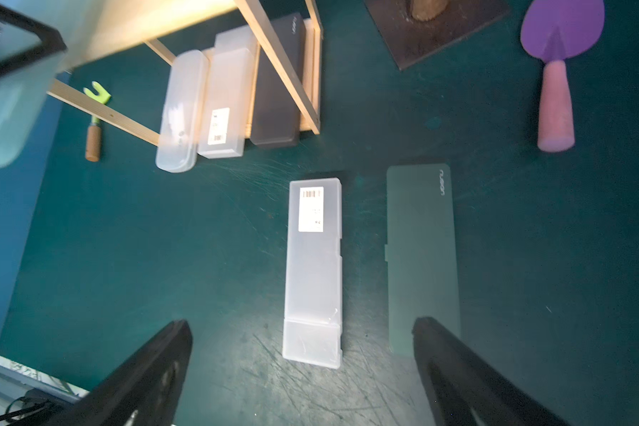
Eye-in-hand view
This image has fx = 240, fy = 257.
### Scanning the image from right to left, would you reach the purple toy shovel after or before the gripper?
Before

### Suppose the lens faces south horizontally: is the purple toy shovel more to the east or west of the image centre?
West

